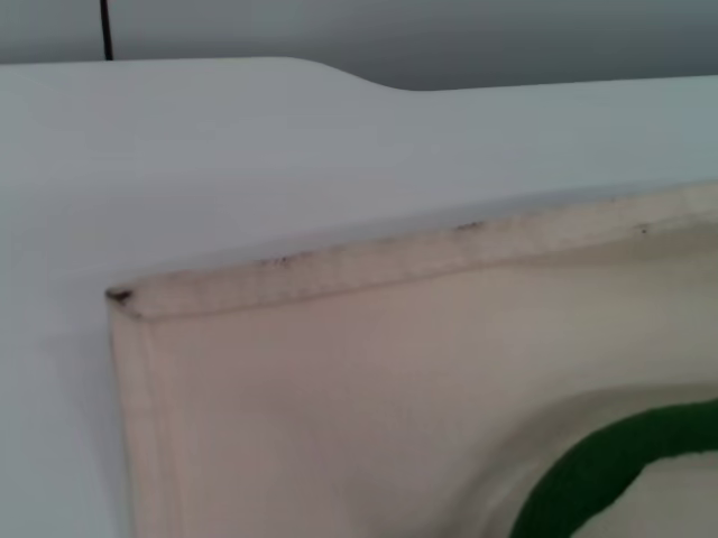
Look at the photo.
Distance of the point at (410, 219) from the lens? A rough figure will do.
Maybe 257 millimeters.
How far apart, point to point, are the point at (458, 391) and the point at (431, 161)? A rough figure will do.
The distance is about 103 millimeters.
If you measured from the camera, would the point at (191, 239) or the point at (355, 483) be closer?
That's the point at (355, 483).
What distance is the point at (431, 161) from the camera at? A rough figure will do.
I'd say 280 millimeters.
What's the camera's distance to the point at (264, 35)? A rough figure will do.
About 297 millimeters from the camera.
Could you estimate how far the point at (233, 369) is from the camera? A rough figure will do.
Close to 210 millimeters.
